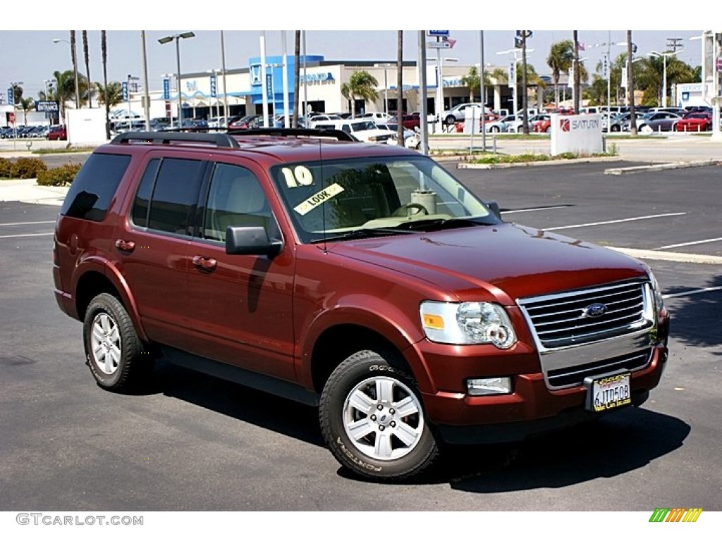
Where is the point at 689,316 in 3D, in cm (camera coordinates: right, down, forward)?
(313, 44, 1055)

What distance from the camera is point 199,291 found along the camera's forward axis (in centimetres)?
726

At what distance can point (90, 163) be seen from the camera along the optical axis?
8.77 meters

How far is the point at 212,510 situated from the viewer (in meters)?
5.68

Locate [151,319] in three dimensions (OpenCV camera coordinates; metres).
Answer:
(-1.47, 0.34, 7.77)

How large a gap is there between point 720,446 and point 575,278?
1.56 meters

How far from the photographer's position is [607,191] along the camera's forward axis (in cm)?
2627

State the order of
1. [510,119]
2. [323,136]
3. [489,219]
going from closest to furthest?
1. [489,219]
2. [323,136]
3. [510,119]

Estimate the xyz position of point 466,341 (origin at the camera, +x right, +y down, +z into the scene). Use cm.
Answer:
(54, 37, 570)

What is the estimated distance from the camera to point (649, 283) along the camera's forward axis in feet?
21.2

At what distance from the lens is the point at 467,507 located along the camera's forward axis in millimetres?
5680

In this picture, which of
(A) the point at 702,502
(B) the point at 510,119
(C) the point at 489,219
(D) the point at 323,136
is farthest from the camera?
(B) the point at 510,119

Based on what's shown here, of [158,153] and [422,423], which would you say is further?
[158,153]

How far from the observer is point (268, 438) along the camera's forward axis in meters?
7.04

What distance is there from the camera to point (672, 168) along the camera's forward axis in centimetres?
3322

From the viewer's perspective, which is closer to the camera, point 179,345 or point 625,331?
point 625,331

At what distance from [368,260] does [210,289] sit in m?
1.40

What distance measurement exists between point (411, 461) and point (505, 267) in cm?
117

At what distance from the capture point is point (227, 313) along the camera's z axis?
704 cm

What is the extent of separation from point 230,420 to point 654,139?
48958 millimetres

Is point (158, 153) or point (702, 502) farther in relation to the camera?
point (158, 153)

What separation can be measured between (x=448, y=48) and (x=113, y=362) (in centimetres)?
1812

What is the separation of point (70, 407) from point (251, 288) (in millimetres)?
1955
